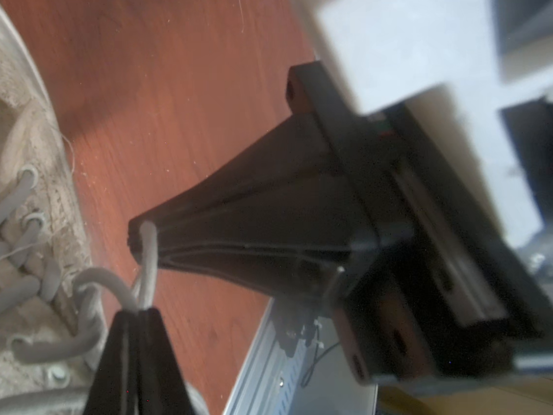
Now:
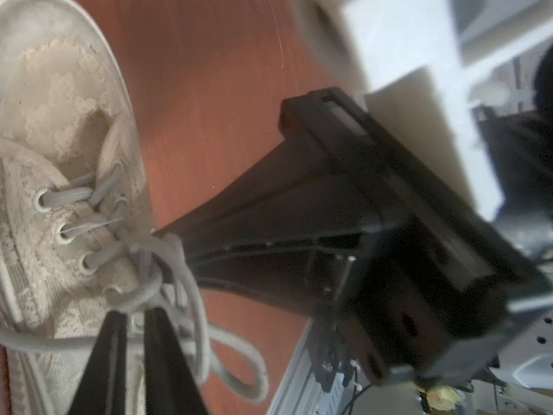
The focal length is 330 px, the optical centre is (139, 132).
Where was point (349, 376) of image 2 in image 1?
[311, 336]
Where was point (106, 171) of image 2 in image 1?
[9, 182]
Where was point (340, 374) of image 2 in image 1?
[303, 339]
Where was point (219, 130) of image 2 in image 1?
[173, 105]
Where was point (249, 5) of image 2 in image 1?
out of view
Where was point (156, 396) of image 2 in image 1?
on the gripper
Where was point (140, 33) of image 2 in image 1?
out of view
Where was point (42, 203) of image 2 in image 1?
out of view
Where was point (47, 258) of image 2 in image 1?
out of view
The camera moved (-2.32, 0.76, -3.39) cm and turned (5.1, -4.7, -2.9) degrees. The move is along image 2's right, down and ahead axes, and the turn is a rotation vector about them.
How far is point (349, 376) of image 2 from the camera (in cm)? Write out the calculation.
Match in image 1: (311, 336)
Lens distortion: small, but non-square pixels can throw off triangulation
Depth ≈ 44.4 cm
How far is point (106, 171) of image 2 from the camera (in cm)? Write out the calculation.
Match in image 1: (9, 182)
Lens distortion: small
Without the rotation = (9, 182) rotated by (-5.1, 4.7, 2.9) degrees = (34, 205)
Disparity in x = 34 − 106 = -72 px
Pixels from centre = 34 − 139 = -105 px
Depth = (focal length × move right − pixels from centre × move ahead) / disparity = (330 × (-2.32) − (-105) × (-3.39)) / (-72) = (-765.6 − 355.95) / (-72) = -1121.55 / (-72) = 15.6 cm
